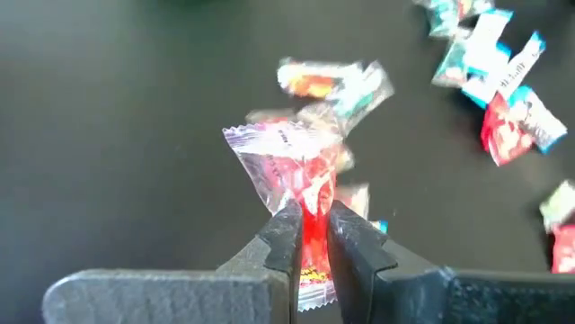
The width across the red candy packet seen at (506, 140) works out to 5 centimeters.
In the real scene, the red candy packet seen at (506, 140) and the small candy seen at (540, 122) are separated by 7 centimeters, point to point.
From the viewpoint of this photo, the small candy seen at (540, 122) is 35 centimeters away.
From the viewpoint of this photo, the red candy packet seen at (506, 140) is 32 centimeters away.
